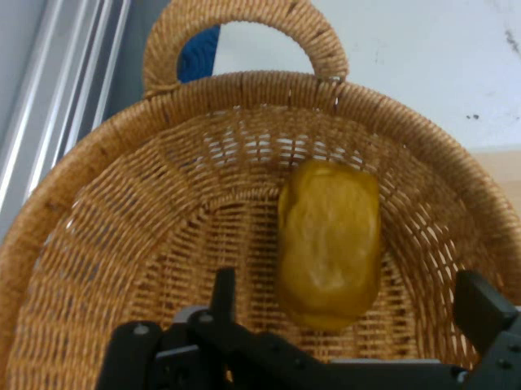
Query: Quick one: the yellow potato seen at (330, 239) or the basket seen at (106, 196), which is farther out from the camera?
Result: The basket.
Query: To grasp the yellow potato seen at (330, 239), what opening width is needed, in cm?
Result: 5 cm.
